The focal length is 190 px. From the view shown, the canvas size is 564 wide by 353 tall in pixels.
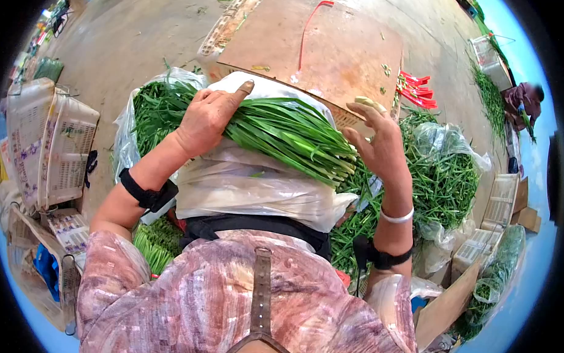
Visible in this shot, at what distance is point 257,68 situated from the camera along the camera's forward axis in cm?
38.7

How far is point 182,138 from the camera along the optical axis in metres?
0.258

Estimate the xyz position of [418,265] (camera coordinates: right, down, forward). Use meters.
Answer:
(0.870, 0.556, 0.847)

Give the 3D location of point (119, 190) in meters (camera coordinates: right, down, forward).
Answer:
(-0.255, 0.021, 0.212)

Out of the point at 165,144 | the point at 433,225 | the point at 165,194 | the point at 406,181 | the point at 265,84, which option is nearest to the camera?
the point at 406,181

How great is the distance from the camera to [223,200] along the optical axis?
341 mm

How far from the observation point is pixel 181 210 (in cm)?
35.9

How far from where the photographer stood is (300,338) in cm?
13.7

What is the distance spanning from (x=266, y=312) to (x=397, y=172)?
236 millimetres

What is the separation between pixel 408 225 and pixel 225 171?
13.43 inches

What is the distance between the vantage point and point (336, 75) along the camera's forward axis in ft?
1.303

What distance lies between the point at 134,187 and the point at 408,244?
18.01 inches

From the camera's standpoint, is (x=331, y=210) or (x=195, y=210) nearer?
(x=195, y=210)

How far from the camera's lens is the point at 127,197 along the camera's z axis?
217mm

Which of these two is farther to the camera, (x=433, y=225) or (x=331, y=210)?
(x=433, y=225)

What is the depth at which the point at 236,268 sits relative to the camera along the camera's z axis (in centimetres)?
19.8

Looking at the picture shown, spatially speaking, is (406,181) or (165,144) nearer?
(406,181)

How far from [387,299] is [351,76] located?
18.67 inches

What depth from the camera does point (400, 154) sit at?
21.8 cm

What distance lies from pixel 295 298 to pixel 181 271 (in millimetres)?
140

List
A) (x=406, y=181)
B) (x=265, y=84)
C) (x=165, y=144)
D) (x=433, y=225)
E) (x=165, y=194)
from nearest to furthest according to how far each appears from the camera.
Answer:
(x=406, y=181)
(x=165, y=144)
(x=165, y=194)
(x=265, y=84)
(x=433, y=225)

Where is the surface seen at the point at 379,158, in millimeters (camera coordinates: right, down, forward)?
(133, -24, 229)

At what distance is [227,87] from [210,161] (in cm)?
14.8
